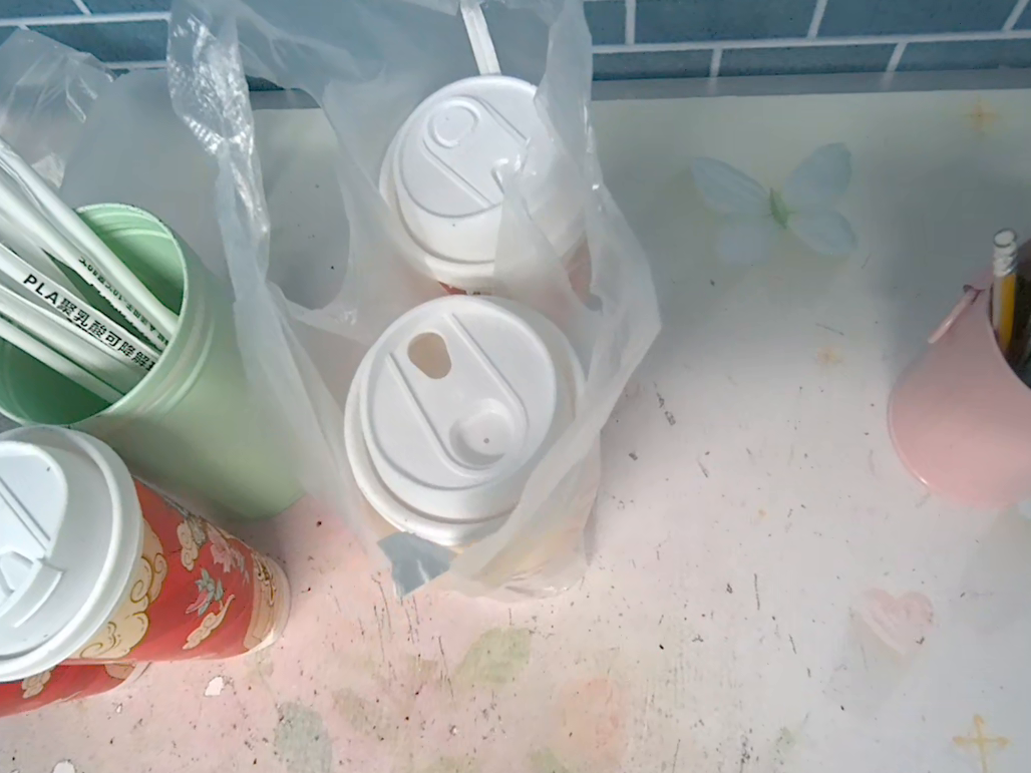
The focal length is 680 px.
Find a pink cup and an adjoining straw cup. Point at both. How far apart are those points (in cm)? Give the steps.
Pink cup: at (984, 441), depth ≈ 32.8 cm
Adjoining straw cup: at (468, 382), depth ≈ 24.1 cm
Difference across the image ≈ 24.3 cm
Depth difference = 32.8 − 24.1 = 8.7 cm
Distance = √(difference across the image² + depth difference²) = √(24.3² + 8.7²) = 25.8 cm
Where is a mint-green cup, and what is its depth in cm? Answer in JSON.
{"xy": [188, 432], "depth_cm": 32.4}
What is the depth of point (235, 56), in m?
0.19
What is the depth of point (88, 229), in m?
0.32
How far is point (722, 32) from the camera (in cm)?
48.2
